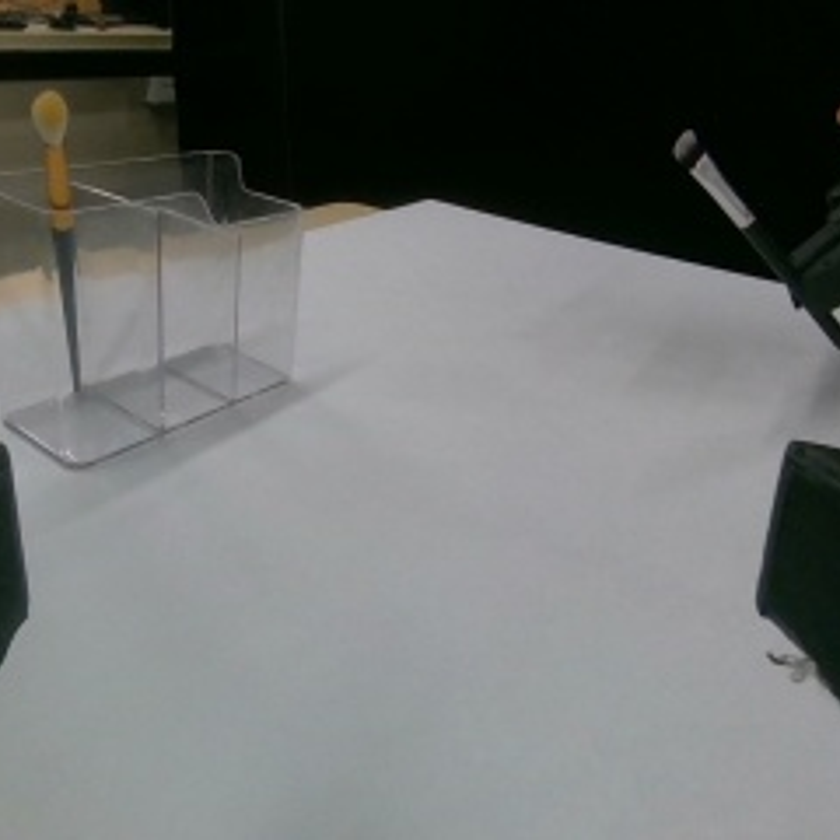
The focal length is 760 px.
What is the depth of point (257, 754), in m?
0.192
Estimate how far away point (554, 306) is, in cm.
50.0
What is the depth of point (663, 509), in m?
0.304
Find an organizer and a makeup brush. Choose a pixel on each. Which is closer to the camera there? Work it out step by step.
Organizer: at (173, 292), depth ≈ 29.5 cm
Makeup brush: at (50, 106), depth ≈ 21.5 cm
Comparison: 21.5 < 29.5
Closer to the camera: makeup brush
